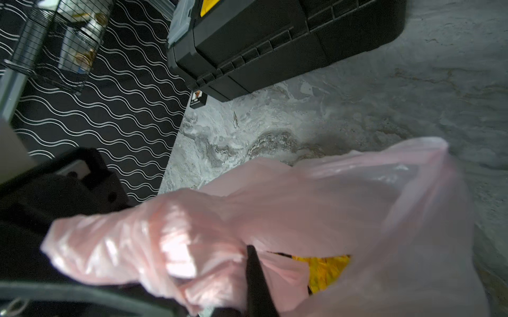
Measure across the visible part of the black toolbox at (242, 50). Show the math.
Actual size ~ 36.5 cm
Opposite edges: (167, 50), (368, 50)
Size in the image = 368 - 167 = 201 px
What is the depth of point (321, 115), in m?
0.309
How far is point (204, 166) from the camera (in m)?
0.495
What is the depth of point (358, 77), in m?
0.284
